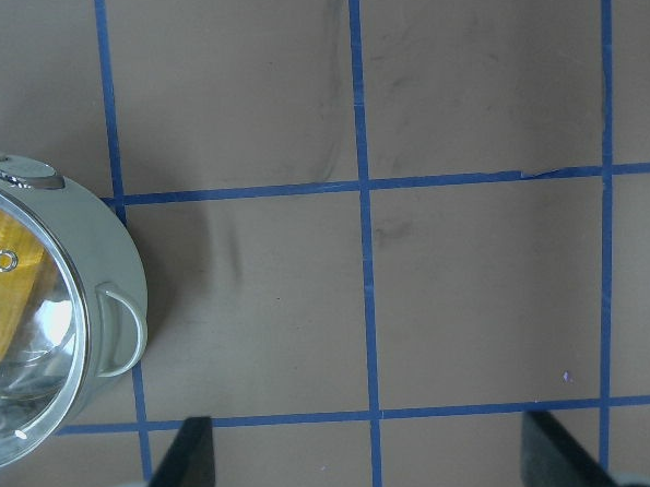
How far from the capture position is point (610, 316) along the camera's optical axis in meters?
0.507

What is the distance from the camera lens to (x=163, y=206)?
1.649ft

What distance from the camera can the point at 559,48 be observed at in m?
0.471

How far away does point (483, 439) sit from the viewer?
20.80 inches

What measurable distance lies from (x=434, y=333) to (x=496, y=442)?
13.6cm

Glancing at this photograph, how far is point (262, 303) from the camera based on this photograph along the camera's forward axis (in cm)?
51.4

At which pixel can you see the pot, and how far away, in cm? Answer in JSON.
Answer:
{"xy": [106, 260], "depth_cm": 43.4}

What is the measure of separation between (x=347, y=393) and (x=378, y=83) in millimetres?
313

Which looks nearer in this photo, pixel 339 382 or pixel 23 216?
pixel 23 216

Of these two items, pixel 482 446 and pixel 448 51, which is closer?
pixel 448 51

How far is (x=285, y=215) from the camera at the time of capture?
1.643ft

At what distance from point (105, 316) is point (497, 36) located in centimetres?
42.8

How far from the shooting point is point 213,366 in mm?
525

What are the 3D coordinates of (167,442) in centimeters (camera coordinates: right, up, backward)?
(-16.6, -21.0, -53.8)

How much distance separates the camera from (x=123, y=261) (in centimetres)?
46.4

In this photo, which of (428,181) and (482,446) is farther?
(482,446)

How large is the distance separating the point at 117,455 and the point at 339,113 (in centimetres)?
42.6

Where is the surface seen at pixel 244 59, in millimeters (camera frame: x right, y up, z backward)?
(-77, 176, -480)
